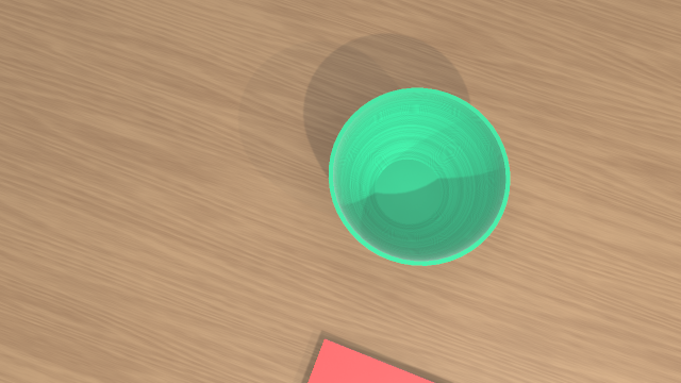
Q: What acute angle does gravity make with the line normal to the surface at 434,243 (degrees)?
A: 58°.
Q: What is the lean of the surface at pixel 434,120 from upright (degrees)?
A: 27°.
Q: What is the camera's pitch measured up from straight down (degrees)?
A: 11°.
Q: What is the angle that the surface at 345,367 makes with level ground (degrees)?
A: 0°.
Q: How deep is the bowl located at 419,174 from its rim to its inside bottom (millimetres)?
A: 45 mm.
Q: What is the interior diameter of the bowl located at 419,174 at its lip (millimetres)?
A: 85 mm.
